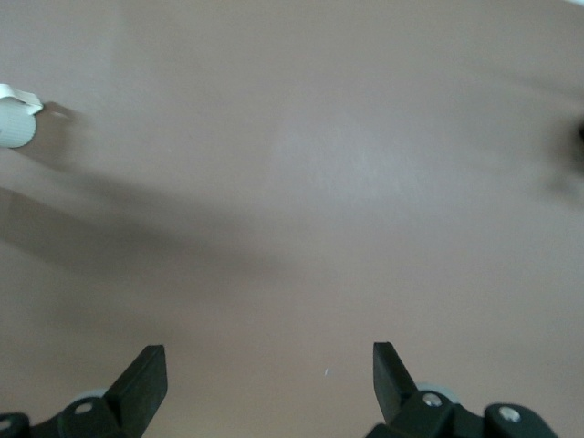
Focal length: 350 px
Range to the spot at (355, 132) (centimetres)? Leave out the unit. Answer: 54.0
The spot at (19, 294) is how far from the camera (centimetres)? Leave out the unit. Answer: 57.6
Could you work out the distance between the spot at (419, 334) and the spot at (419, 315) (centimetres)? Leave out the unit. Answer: 3.3
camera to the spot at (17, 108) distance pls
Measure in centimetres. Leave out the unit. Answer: 51.0
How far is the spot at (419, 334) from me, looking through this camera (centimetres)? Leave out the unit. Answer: 57.3
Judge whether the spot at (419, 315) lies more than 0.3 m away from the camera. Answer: yes
